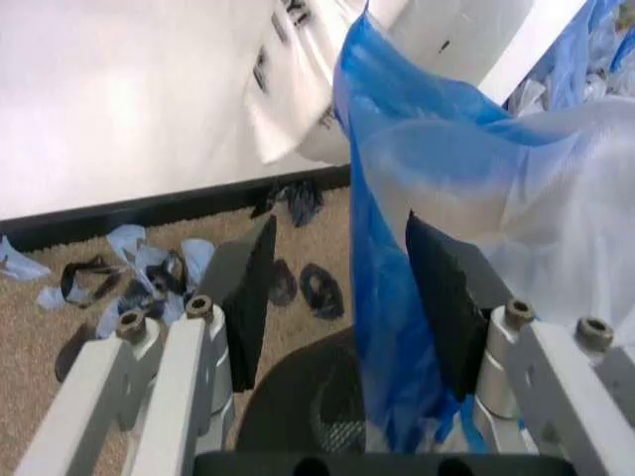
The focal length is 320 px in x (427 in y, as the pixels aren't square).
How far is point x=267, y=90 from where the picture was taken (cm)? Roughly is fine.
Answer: approx. 37 centimetres
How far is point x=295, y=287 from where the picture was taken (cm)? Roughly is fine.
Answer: approx. 53 centimetres
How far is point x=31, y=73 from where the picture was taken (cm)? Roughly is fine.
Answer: approx. 29 centimetres
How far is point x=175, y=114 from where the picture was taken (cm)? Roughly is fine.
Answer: approx. 38 centimetres
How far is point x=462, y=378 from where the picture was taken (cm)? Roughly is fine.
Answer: approx. 10 centimetres
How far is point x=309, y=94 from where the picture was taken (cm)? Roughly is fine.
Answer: approx. 32 centimetres
